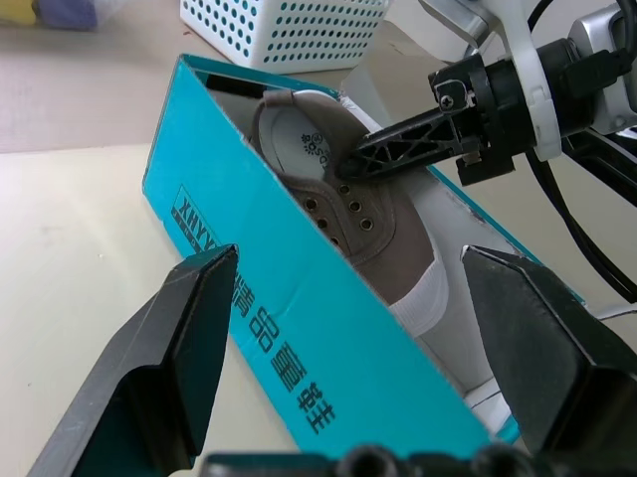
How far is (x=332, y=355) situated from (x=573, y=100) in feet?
0.521

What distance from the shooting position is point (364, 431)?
0.156 m

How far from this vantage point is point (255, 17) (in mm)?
393

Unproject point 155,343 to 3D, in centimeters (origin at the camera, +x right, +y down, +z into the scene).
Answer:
(-2.6, 1.7, 6.3)

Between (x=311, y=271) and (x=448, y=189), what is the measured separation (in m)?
0.119

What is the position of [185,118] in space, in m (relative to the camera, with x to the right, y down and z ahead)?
(-0.068, -0.064, 0.203)

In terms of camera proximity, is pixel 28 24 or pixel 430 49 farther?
pixel 430 49

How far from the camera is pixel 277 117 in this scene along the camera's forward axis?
0.225 m

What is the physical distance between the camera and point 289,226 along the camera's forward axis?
0.165 metres

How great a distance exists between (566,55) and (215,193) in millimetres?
177

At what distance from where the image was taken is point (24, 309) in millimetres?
191

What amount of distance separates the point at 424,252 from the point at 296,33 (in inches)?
12.95

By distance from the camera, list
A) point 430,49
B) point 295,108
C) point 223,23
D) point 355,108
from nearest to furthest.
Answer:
point 295,108
point 355,108
point 223,23
point 430,49

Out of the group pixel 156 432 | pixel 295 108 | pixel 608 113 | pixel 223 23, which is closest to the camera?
pixel 156 432

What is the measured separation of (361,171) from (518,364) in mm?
168

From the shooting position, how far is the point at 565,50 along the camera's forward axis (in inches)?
6.96

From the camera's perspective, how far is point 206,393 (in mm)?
76

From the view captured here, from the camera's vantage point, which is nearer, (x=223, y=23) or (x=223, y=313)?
(x=223, y=313)

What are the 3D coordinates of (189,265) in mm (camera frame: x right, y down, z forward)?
(-28, 5, 85)

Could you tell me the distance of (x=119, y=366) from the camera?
0.200ft

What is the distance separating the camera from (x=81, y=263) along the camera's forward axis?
8.61 inches

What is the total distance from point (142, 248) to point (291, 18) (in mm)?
306

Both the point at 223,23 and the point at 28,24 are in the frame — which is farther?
the point at 223,23
